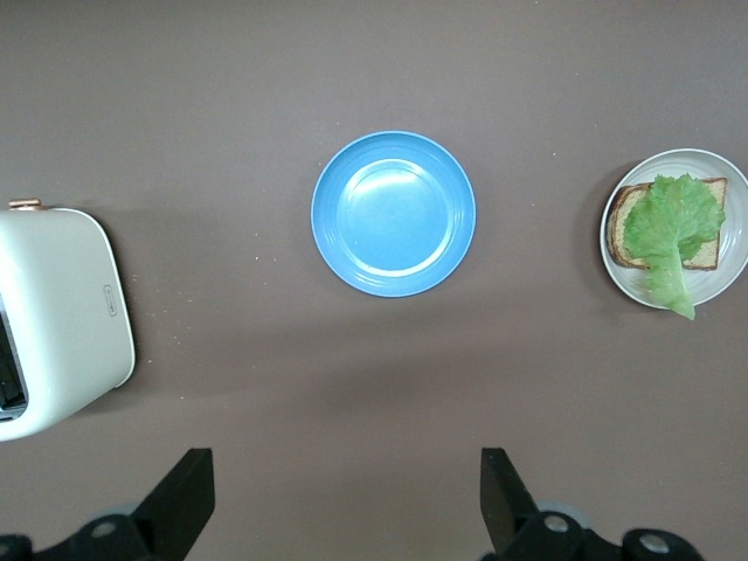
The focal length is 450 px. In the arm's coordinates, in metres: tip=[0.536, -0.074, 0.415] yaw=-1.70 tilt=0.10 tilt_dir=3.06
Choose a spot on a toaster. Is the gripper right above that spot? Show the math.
Toaster: at (66, 333)
Going straight down, the gripper lands at: (368, 275)
Gap right in the picture ≈ -0.304 m
Gap up in the picture ≈ -0.035 m
Picture right, in the arm's axes = (cos(yaw), sin(yaw)) = (cos(-1.70), sin(-1.70)) = (-0.129, -0.992)
Picture up, in the arm's axes = (-sin(yaw), cos(yaw)) = (0.992, -0.129)
Move = gap right × picture right + gap up × picture up = -0.304 × (-0.129, -0.992) + (-0.035) × (0.992, -0.129) = (0.004, 0.306) m
Goal = tip + move = (0.536, -0.074) + (0.004, 0.306) = (0.540, 0.232) m
Distance to move = √(0.004² + 0.306²) = 0.306 m
Lined up (within 0.02 m)? 0.306 ≥ 0.02, so no
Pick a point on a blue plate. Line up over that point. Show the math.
Blue plate: at (393, 201)
Going straight down, the gripper lands at: (368, 275)
Gap right in the picture ≈ 0.033 m
Gap up in the picture ≈ 0.090 m
Picture right, in the arm's axes = (cos(yaw), sin(yaw)) = (cos(-1.70), sin(-1.70)) = (-0.129, -0.992)
Picture up, in the arm's axes = (-sin(yaw), cos(yaw)) = (0.992, -0.129)
Move = gap right × picture right + gap up × picture up = 0.033 × (-0.129, -0.992) + 0.090 × (0.992, -0.129) = (0.085, -0.044) m
Goal = tip + move = (0.536, -0.074) + (0.085, -0.044) = (0.621, -0.118) m
Distance to move = √(0.085² + (-0.044)²) = 0.096 m
Lined up already (within 0.02 m)? 0.096 ≥ 0.02, so no
